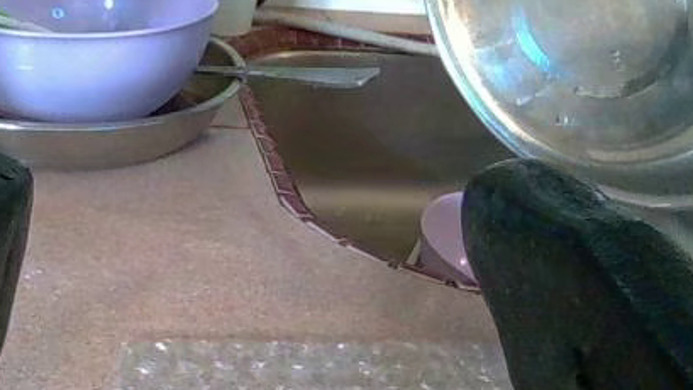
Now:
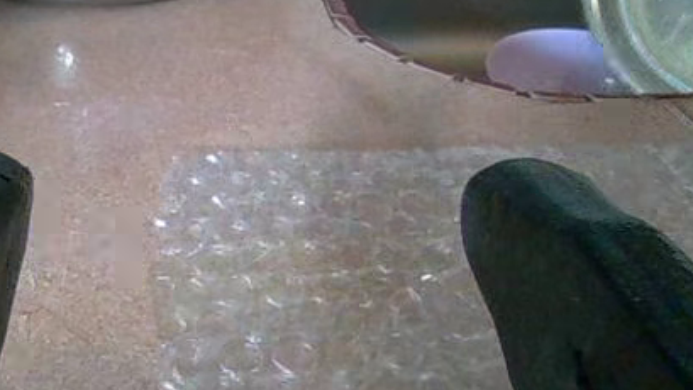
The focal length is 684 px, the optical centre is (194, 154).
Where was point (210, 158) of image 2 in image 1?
[159, 345]
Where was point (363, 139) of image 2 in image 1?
[304, 329]
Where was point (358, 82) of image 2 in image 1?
[300, 265]
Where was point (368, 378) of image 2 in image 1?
out of view
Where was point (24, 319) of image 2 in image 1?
out of view
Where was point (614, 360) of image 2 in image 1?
on the gripper
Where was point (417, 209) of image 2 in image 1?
out of view
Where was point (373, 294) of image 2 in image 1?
out of view
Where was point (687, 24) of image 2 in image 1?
hidden
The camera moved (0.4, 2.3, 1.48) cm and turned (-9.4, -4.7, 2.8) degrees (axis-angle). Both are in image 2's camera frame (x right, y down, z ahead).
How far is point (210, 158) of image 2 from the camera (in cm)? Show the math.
Same point in image 1: (159, 345)
Lens distortion: small
Corrected for the turn = (159, 345) rotated by (9.4, 4.7, -2.8) degrees = (222, 228)
Shift in y = 228 - 158 = 70 px
Pixels from centre = 228 - 154 = 74 px
Depth = (focal length * move down - pixels from centre * move ahead) / shift = (684 * 2.3 - 74 * 1.48) / 70 = (1573.2 - 109.52) / 70 = 1463.68 / 70 = 20.9 cm
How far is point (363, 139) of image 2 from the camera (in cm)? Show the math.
Same point in image 1: (304, 329)
Lens distortion: small
Corrected for the turn = (304, 329) rotated by (9.4, 4.7, -2.8) degrees = (364, 208)
Shift in y = 208 - 139 = 69 px
Pixels from centre = 208 - 154 = 54 px
Depth = (focal length * move down - pixels from centre * move ahead) / shift = (684 * 2.3 - 54 * 1.48) / 69 = (1573.2 - 79.92) / 69 = 1493.28 / 69 = 21.6 cm
